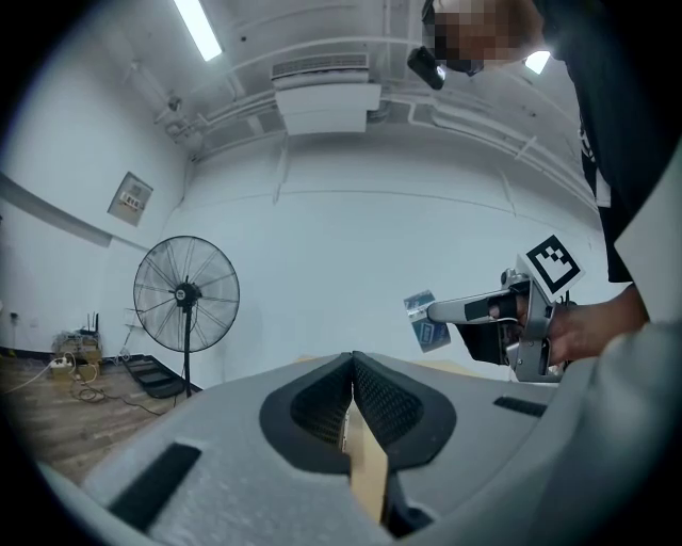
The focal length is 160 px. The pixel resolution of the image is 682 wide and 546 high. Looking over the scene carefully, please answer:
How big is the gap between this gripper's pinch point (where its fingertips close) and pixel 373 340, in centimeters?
112.6

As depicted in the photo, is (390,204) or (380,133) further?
(380,133)

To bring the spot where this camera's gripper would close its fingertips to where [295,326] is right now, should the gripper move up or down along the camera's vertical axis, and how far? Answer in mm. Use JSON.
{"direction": "down", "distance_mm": 369}

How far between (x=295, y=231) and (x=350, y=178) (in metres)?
0.745

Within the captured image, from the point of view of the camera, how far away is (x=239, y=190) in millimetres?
1527

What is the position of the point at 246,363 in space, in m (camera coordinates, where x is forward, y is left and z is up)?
(1.135, 0.826, -0.771)

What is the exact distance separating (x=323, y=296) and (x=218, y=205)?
5.376 feet

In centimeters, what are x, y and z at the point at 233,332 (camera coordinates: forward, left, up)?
(119.7, 96.3, -52.4)

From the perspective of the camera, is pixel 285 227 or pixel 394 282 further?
pixel 285 227

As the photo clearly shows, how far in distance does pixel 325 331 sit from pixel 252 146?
250.9cm

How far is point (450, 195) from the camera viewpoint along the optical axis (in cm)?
134.1

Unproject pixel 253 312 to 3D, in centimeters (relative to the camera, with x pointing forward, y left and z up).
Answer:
(122.3, 76.4, -34.2)

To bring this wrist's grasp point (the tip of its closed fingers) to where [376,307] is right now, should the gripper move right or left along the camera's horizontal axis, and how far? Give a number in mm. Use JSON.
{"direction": "right", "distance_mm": 232}

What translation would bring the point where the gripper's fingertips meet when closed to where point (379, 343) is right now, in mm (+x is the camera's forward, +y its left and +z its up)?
(1002, -253, -475)

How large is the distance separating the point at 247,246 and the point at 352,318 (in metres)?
1.132

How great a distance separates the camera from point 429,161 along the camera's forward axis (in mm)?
1452

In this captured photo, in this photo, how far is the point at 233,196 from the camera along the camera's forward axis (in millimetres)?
1514

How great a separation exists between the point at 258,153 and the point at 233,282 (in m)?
1.751

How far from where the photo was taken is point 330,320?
1173mm

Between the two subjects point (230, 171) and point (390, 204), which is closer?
point (390, 204)

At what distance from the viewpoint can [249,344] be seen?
1.167 metres

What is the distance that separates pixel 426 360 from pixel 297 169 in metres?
2.138

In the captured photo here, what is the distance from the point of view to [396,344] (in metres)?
1.100

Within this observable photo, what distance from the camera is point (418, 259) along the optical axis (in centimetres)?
122.7

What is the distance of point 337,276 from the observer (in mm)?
1241
